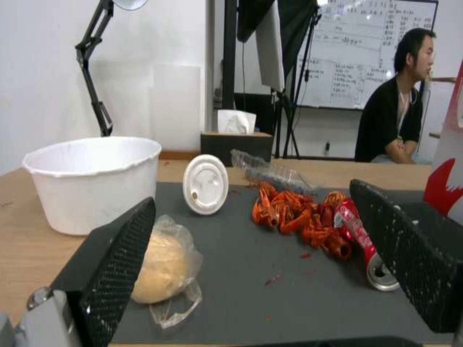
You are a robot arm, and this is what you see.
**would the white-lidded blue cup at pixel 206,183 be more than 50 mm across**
yes

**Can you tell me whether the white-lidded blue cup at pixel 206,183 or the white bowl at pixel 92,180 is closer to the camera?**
That would be the white bowl.

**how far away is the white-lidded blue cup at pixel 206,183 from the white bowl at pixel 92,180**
I get 191 mm.

